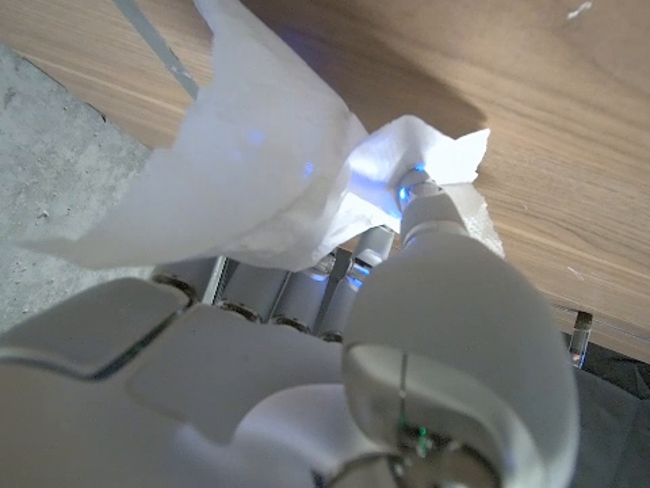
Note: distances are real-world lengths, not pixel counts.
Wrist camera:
Q: For the log: distance between the spot at [639, 343] and the spot at [589, 277]?
A: 14.5 inches
Q: Of the spot at [340, 48] and the spot at [600, 403], which lies nearer to the camera?
A: The spot at [340, 48]
Q: the depth at the spot at [12, 44]?
A: 11.9 inches
Q: Quick one: the spot at [12, 141] nearer the lens than the spot at [369, 126]? True or false?
A: False
Q: Given 5 inches, is the spot at [589, 277] nearer the camera than that? True or false?
A: False
Q: Give an estimate of the distance between the spot at [12, 141] and the spot at [369, 126].
A: 15.6 inches
Q: So is the spot at [639, 343] further from the camera than 10 inches, would you say? True or false?
A: True
